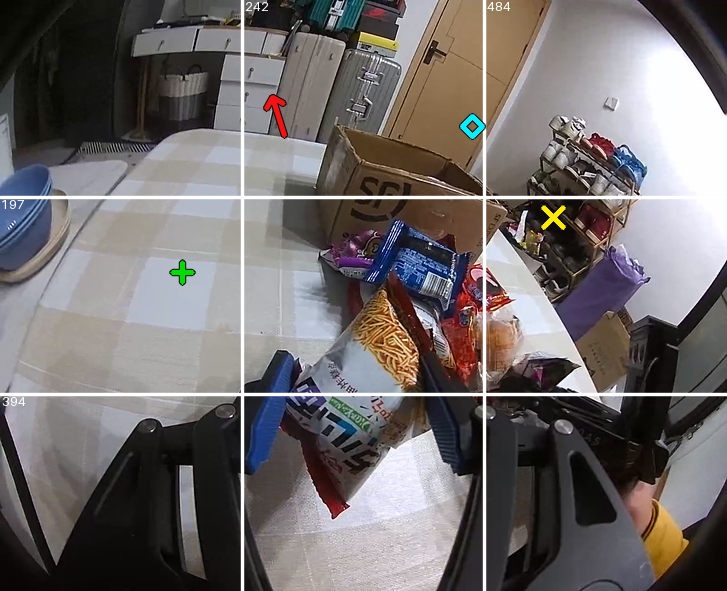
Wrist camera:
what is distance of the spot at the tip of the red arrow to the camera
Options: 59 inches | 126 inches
59 inches

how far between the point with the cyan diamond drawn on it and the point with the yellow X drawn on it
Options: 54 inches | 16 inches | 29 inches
54 inches

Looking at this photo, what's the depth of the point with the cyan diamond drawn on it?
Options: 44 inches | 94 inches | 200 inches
94 inches

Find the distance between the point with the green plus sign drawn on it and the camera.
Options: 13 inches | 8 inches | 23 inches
8 inches

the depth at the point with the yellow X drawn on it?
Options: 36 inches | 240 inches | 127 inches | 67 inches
67 inches

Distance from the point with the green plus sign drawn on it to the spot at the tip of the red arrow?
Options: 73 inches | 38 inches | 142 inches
73 inches

